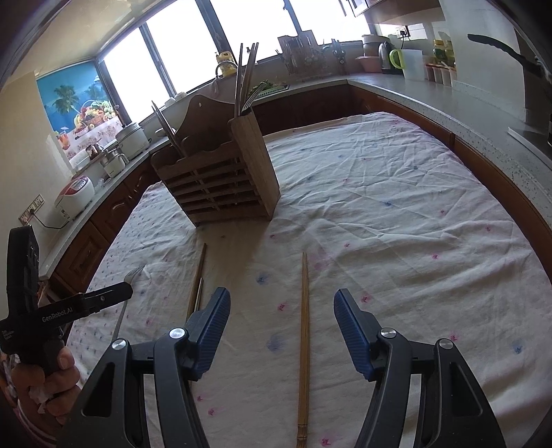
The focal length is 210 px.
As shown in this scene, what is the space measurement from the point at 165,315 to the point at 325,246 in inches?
8.10

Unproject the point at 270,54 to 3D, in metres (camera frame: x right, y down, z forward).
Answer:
(-0.078, -1.510, 1.278)

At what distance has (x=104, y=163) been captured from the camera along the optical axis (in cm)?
109.9

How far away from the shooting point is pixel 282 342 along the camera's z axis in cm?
16.2

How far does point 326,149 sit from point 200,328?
0.39 m

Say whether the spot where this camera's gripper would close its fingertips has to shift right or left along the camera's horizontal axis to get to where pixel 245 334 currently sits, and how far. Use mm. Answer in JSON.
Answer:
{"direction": "left", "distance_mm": 33}

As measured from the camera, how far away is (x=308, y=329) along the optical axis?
163mm

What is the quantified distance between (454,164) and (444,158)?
0.02 meters

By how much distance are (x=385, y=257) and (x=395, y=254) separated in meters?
0.01

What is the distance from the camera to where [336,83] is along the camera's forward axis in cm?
92.7

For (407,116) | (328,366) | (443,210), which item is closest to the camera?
(328,366)

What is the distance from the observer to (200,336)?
0.08m

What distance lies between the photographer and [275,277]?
21.3 cm

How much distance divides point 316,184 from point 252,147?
4.51 inches

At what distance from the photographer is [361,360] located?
7.2 centimetres

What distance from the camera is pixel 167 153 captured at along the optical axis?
10.52 inches

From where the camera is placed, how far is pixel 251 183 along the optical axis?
0.24 metres

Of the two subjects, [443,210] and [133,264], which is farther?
[133,264]

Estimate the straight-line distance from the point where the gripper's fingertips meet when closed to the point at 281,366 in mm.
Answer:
69

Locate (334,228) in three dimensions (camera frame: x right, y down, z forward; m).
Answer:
(0.061, -0.009, 0.234)

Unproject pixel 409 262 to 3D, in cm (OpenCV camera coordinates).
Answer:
(12.1, 2.4, 17.2)

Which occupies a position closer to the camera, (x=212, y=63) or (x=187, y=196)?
(x=187, y=196)

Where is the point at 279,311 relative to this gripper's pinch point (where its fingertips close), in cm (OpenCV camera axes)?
(-0.2, 3.1, 5.5)

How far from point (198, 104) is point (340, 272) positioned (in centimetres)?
28.0

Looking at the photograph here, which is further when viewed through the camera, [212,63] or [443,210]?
[212,63]

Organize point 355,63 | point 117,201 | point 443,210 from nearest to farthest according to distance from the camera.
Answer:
1. point 443,210
2. point 117,201
3. point 355,63

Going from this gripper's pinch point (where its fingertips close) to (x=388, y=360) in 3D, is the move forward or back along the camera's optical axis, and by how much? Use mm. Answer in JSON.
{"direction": "back", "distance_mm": 70}
